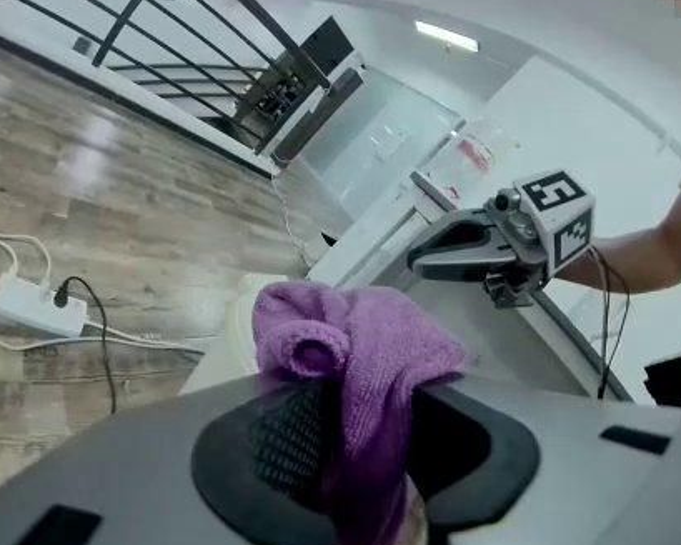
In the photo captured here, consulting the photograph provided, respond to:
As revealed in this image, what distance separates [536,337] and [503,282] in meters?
1.184

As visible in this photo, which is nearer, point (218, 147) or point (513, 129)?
point (513, 129)

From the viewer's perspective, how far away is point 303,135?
2.143 metres

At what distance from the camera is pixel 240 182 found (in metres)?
1.695

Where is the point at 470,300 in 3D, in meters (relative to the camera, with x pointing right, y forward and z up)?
(0.690, 1.256, -0.164)

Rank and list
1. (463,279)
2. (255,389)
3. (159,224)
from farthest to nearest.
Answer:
(159,224)
(463,279)
(255,389)

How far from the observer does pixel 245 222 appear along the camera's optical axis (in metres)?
1.370

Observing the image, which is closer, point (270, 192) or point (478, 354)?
point (478, 354)

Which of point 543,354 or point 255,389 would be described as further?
point 543,354

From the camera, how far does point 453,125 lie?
3.263 meters

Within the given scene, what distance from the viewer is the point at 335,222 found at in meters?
2.892

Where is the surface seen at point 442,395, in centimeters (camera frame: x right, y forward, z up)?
(3.4, 7.9, -4.3)

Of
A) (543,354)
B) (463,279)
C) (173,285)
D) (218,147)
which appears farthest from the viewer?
(218,147)

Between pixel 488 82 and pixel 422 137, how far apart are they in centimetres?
130.3

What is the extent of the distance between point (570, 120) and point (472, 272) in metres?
1.670

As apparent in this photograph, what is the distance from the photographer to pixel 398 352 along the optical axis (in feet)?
0.297

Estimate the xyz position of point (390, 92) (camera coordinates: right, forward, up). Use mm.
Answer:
(873, 3808, 3237)

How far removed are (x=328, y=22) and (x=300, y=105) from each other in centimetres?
307.8

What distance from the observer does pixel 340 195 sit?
13.425 ft

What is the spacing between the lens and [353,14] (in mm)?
3099

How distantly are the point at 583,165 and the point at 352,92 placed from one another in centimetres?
199.4

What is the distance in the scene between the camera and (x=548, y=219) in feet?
0.588

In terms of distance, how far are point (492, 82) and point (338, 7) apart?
9.664 feet
